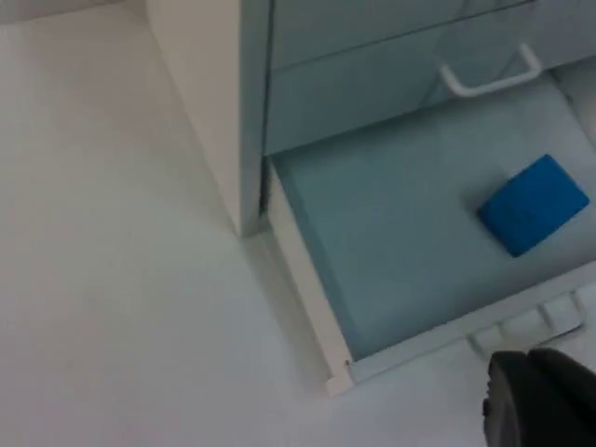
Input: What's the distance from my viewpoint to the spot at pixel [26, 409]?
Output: 38.6 cm
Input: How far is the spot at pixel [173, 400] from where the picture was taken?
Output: 39.6 cm
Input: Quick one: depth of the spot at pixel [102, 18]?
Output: 57.8 cm
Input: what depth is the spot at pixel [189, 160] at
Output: 49.9 cm
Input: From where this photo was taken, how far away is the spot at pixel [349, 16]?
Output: 29.9 cm
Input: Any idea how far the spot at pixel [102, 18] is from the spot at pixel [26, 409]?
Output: 38.5 cm
